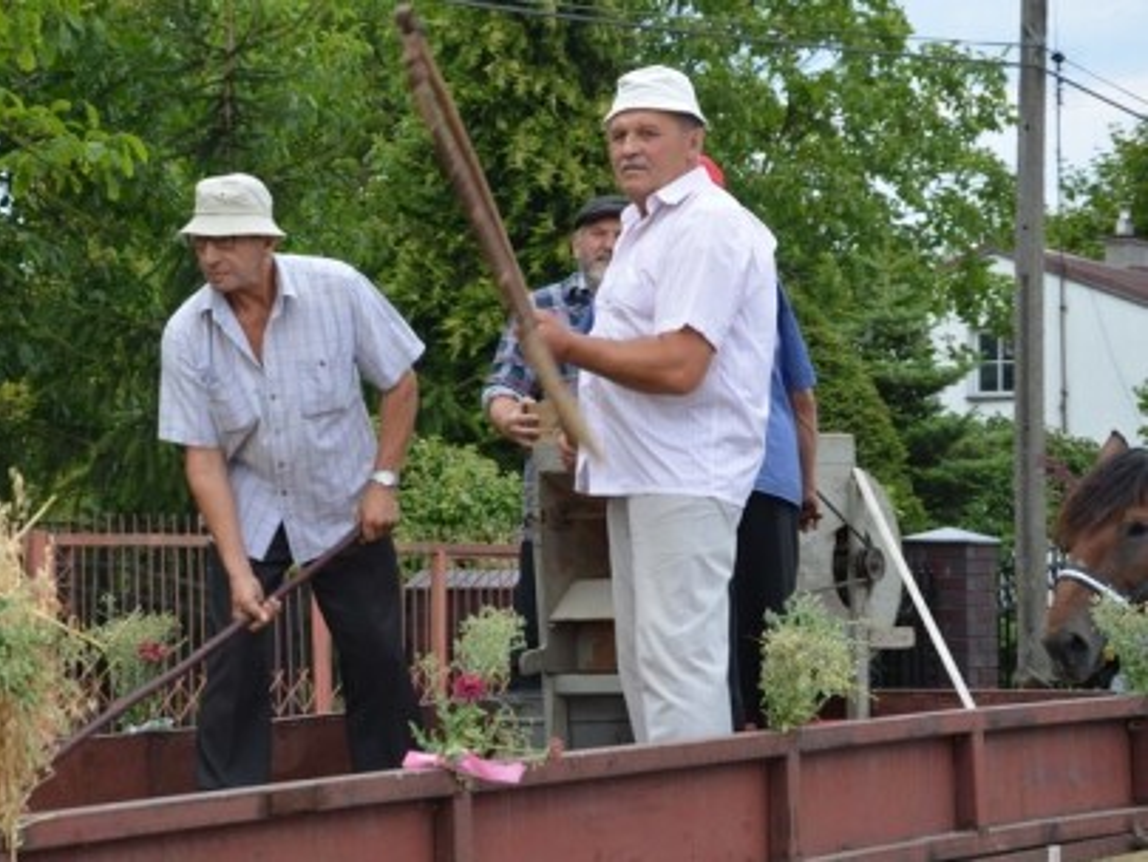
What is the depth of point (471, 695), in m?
6.102
